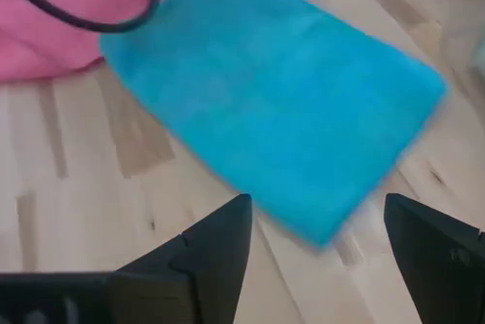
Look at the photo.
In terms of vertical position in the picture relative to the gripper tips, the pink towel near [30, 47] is further up.
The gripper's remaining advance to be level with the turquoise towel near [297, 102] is 19.1 cm.
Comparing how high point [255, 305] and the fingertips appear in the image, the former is lower.
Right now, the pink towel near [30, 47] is 36.8 cm from the gripper tips.
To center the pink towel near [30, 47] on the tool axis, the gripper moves 27.5 cm to the left and 4.1 cm up.
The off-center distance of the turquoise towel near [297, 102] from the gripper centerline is 0.3 cm to the left.
